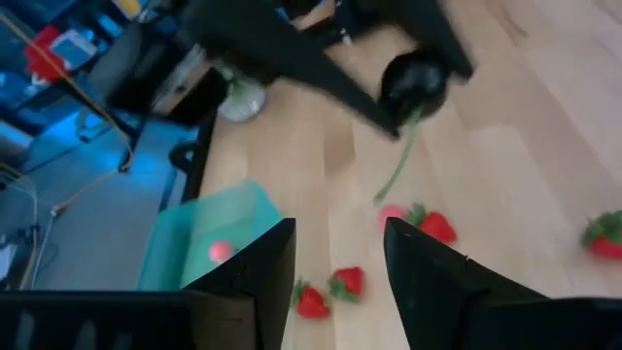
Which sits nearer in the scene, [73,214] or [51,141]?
[73,214]

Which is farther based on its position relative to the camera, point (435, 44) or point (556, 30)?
point (556, 30)

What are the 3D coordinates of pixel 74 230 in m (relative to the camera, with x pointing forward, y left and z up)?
(2.642, 2.032, -0.444)

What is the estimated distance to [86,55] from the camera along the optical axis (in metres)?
1.97

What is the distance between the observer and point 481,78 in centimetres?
40.2

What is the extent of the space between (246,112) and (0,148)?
16.630ft

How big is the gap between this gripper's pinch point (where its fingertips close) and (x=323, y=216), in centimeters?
29.8

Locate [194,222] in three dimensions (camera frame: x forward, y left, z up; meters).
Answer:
(0.476, 0.180, -0.066)

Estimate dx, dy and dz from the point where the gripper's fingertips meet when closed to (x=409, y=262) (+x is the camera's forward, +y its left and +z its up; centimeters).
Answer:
(-2.8, -1.5, -0.3)

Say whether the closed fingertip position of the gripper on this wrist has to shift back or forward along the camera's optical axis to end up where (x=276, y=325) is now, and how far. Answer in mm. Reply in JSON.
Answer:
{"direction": "back", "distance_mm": 44}

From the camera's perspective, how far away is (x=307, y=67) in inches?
4.41

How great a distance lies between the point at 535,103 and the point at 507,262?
18.8cm

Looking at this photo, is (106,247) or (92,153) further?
(92,153)

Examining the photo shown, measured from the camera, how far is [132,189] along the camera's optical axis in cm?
254.5

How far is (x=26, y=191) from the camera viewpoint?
365.6cm

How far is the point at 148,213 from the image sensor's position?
7.415 ft

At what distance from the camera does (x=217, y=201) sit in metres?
0.44

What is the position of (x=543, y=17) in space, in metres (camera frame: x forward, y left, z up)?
(0.406, -0.300, 0.209)

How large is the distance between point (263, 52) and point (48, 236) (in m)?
3.63

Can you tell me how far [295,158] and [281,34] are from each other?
376 millimetres

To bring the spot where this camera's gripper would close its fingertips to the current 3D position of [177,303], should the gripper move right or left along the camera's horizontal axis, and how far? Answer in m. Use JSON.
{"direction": "left", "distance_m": 0.026}

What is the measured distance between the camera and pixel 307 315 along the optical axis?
1.082 feet

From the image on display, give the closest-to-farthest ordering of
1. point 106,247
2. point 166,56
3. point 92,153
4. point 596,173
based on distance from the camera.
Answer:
1. point 166,56
2. point 596,173
3. point 106,247
4. point 92,153

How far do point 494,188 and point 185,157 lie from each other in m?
0.52

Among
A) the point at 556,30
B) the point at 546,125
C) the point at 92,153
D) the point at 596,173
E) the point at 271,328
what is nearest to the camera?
the point at 271,328

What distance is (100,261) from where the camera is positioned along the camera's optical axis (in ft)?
7.27

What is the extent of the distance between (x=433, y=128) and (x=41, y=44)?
2.58 metres
